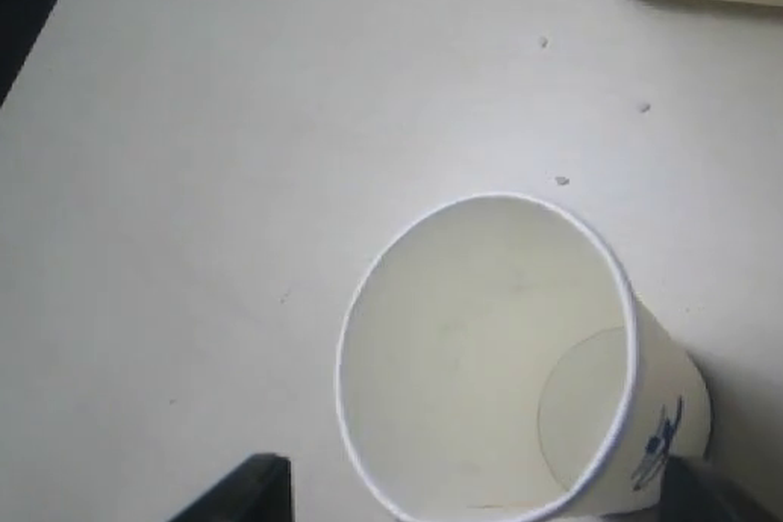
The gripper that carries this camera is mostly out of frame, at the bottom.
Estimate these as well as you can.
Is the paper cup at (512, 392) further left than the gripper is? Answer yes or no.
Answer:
no
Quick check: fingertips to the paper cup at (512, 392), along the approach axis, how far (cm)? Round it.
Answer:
11 centimeters
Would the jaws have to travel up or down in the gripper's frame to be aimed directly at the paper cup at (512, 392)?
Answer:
down
